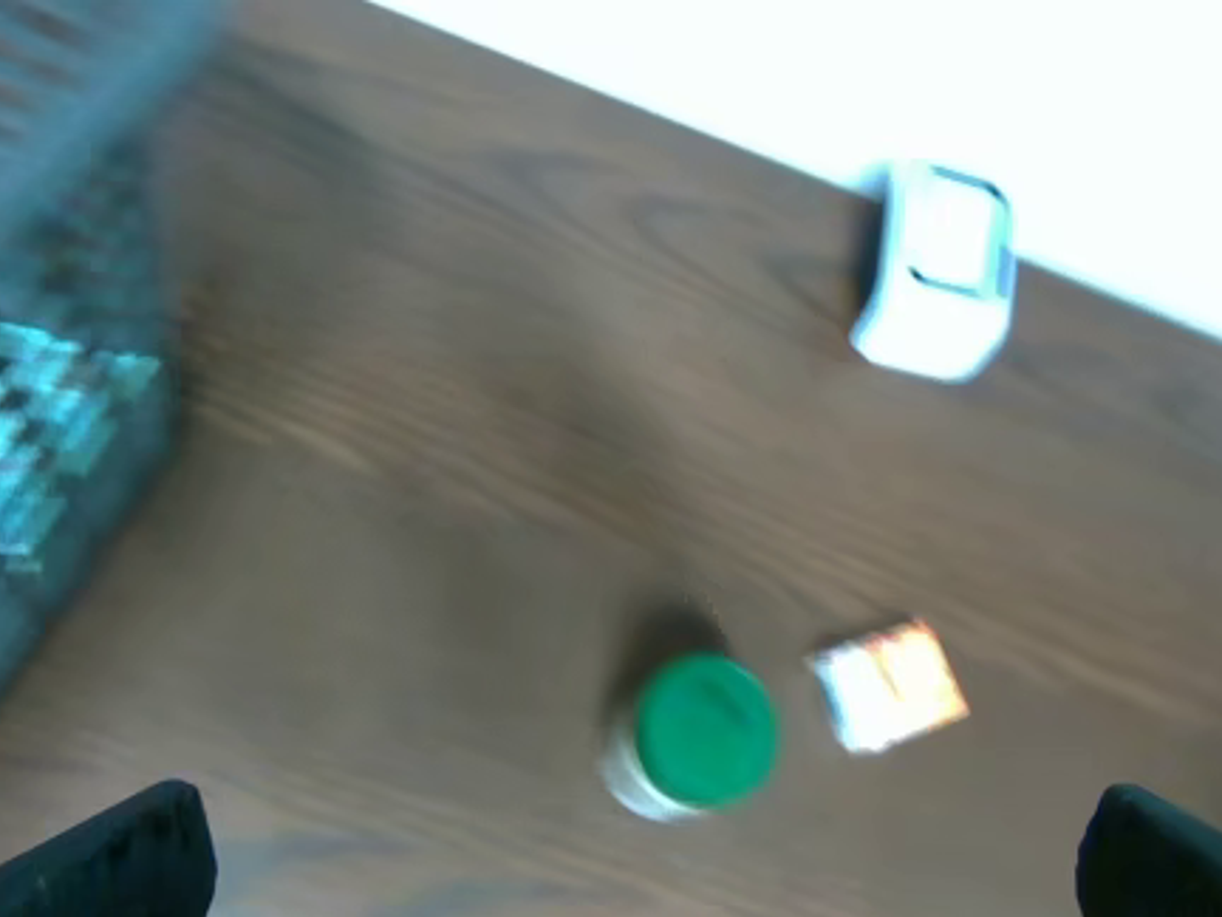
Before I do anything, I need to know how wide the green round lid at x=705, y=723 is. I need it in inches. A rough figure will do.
3 in

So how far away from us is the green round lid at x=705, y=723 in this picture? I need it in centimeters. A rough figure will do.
42 cm

